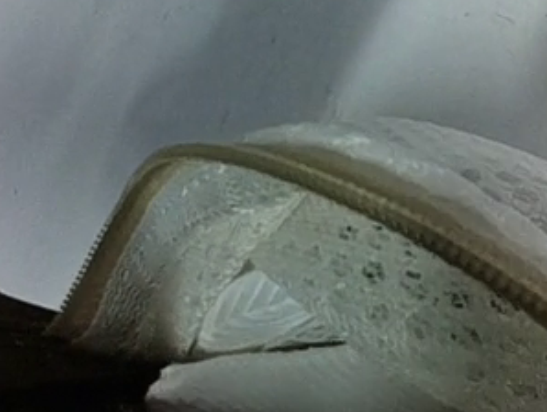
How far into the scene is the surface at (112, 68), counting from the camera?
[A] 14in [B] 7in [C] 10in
[C]
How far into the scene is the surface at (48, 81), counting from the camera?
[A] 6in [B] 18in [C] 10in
[C]
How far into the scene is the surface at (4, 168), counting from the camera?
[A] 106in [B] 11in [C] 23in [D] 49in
[B]
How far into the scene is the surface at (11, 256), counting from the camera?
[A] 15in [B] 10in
[B]
